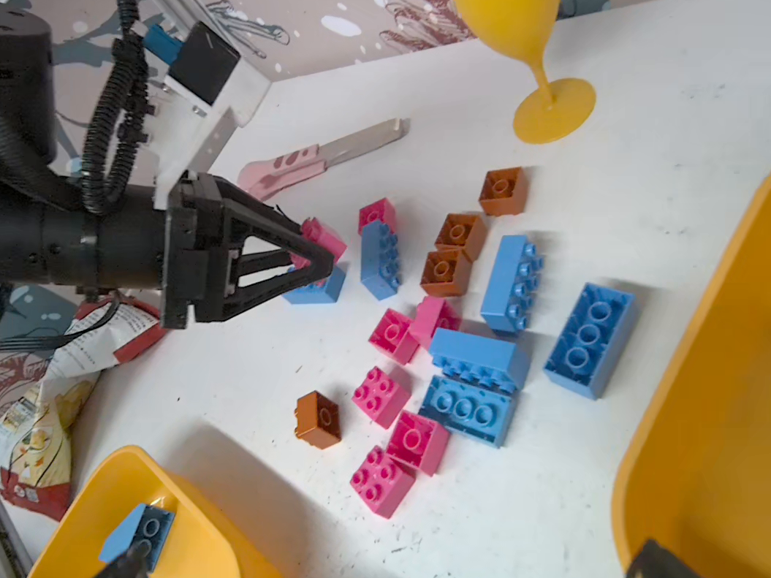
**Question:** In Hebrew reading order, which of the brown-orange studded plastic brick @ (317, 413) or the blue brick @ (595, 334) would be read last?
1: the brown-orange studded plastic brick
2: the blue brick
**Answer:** 1: the brown-orange studded plastic brick

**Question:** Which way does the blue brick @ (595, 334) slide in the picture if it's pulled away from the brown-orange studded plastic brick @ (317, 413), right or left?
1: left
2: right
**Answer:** 2: right

